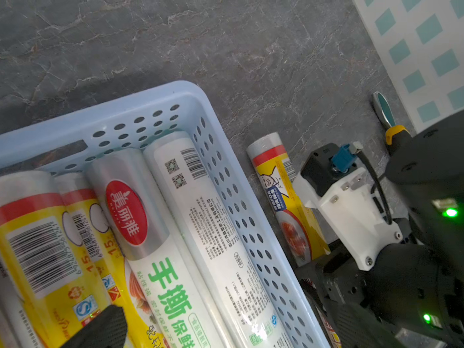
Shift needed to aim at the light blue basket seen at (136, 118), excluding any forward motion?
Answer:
Left 6.5 cm, up 6.1 cm
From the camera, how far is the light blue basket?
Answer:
Approximately 15.9 cm
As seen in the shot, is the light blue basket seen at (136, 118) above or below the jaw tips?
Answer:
Above
